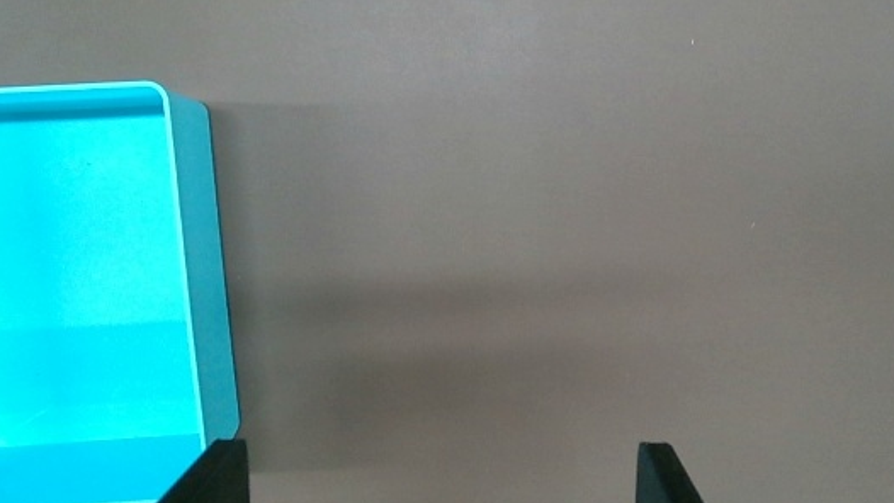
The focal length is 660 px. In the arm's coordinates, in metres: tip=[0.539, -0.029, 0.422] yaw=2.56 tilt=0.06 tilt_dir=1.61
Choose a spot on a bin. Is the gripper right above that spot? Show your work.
Bin: at (194, 286)
Spot straight below the gripper: (459, 212)
Offset right in the image ≈ -0.199 m
Offset up in the image ≈ -0.038 m
Image right, in the arm's axes = (cos(yaw), sin(yaw)) = (cos(2.56), sin(2.56)) = (-0.836, 0.549)
Image up, in the arm's axes = (-sin(yaw), cos(yaw)) = (-0.549, -0.836)
Move = offset right × image right + offset up × image up = -0.199 × (-0.836, 0.549) + (-0.038) × (-0.549, -0.836) = (0.187, -0.077) m
Target = tip + move = (0.539, -0.029) + (0.187, -0.077) = (0.726, -0.106) m
Length of the move = √(0.187² + (-0.077)²) = 0.202 m
Lined up (within 0.02 m)? 0.202 ≥ 0.02, so no
